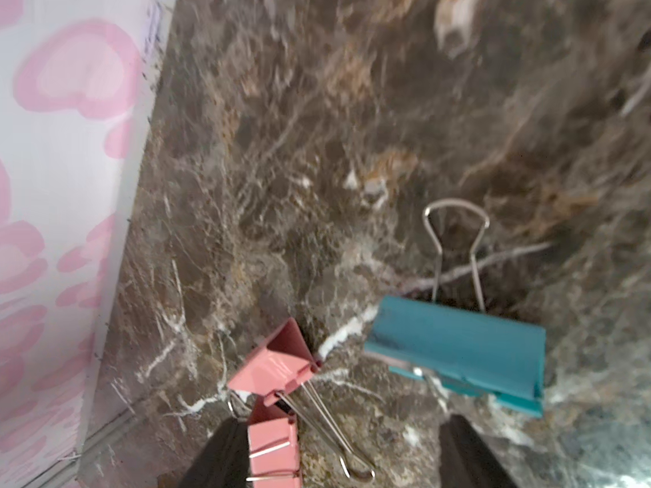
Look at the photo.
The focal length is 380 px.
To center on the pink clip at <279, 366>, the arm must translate left.
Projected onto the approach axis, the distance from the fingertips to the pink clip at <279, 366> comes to 7 cm.
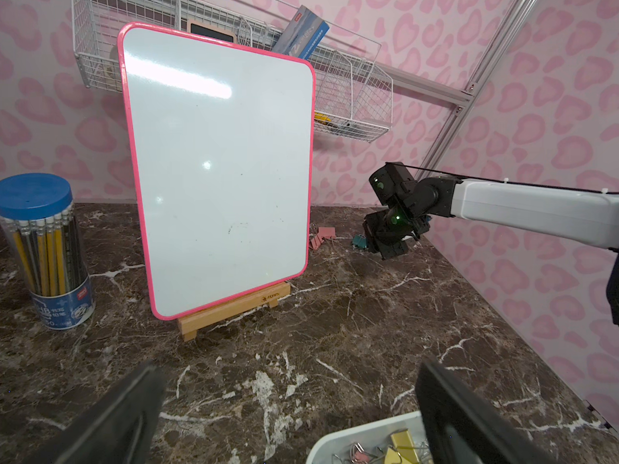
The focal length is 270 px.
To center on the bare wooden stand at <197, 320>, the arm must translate left.
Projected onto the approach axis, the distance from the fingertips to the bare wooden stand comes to 23 cm.
